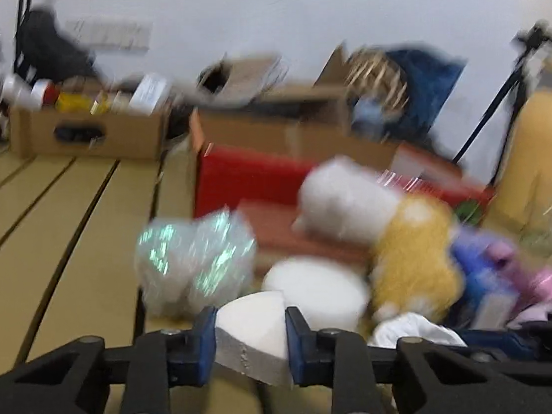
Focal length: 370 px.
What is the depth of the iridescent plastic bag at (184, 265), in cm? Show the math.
True size ≈ 6.7 cm
Edges: (136, 272), (254, 255)
Size in the image = √((254 - 136)² + (272 - 255)²) = 119 px
Depth = focal length × true size / size in the image = 370 × 6.7 / 119 = 20.8 cm
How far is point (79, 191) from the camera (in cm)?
36.5
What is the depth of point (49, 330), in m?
0.18
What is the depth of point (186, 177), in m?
0.46
